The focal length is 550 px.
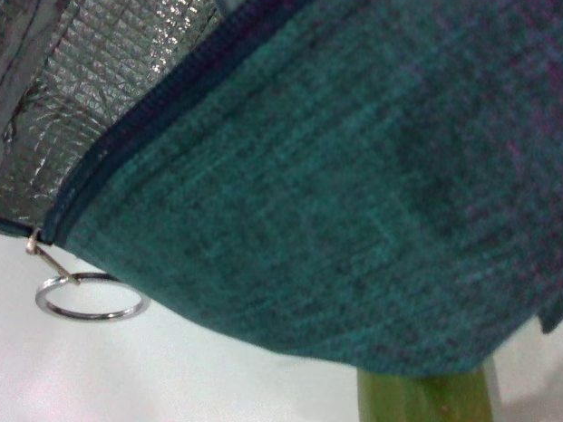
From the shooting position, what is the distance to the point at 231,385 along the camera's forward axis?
0.843 ft

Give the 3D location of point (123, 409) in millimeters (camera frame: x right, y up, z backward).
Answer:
(-75, -94, -263)

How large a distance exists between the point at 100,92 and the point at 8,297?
11.5cm

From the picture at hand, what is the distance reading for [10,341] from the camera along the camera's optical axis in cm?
27.0

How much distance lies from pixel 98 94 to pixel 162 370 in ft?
0.42

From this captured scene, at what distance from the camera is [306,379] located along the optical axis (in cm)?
25.0

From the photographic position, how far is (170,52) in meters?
0.22

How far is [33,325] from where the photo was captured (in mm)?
269

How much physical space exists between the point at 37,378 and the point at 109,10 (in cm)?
17.4

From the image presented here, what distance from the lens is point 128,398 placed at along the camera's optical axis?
26.3cm

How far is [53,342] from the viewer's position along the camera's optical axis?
0.879 ft

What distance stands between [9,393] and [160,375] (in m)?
0.07

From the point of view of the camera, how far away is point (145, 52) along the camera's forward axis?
0.23m

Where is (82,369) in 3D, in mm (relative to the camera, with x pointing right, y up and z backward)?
(-95, -76, -266)

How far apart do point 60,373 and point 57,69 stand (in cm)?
14.2

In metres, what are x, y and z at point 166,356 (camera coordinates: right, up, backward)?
(-0.054, -0.069, -0.261)

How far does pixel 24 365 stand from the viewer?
26.9cm

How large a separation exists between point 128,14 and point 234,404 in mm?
177
